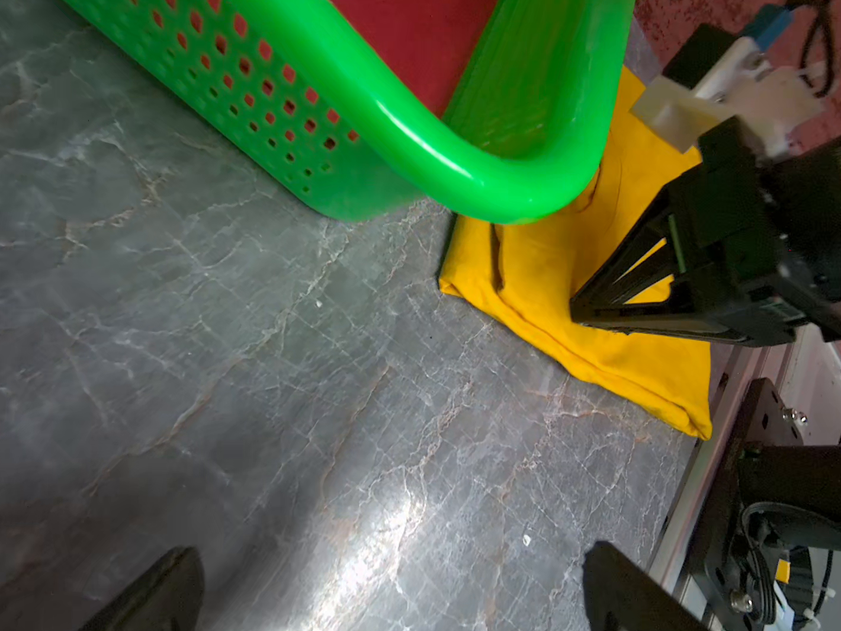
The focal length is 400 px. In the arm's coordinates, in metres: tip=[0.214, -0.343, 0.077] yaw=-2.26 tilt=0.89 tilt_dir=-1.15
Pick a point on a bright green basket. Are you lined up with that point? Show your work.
Bright green basket: at (440, 163)
Spot straight below the gripper: (307, 527)
Offset right in the picture ≈ -0.004 m
Offset up in the picture ≈ 0.084 m
Picture right, in the arm's axes = (cos(yaw), sin(yaw)) = (cos(-2.26), sin(-2.26)) = (-0.636, -0.772)
Picture up, in the arm's axes = (-sin(yaw), cos(yaw)) = (0.772, -0.636)
Move = offset right × picture right + offset up × picture up = -0.004 × (-0.636, -0.772) + 0.084 × (0.772, -0.636) = (0.067, -0.050) m
New position = tip + move = (0.214, -0.343) + (0.067, -0.050) = (0.281, -0.393) m
Distance to move = √(0.067² + (-0.050)²) = 0.084 m
Lined up (within 0.02 m)? 0.084 ≥ 0.02, so no
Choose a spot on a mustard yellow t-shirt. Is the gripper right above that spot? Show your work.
Mustard yellow t-shirt: at (533, 273)
Spot straight below the gripper: (307, 527)
Offset right in the picture ≈ 0.120 m
Offset up in the picture ≈ 0.120 m
Picture right, in the arm's axes = (cos(yaw), sin(yaw)) = (cos(-2.26), sin(-2.26)) = (-0.636, -0.772)
Picture up, in the arm's axes = (-sin(yaw), cos(yaw)) = (0.772, -0.636)
Move = offset right × picture right + offset up × picture up = 0.120 × (-0.636, -0.772) + 0.120 × (0.772, -0.636) = (0.016, -0.169) m
New position = tip + move = (0.214, -0.343) + (0.016, -0.169) = (0.230, -0.512) m
Distance to move = √(0.016² + (-0.169)²) = 0.170 m
Lined up (within 0.02 m)? 0.170 ≥ 0.02, so no
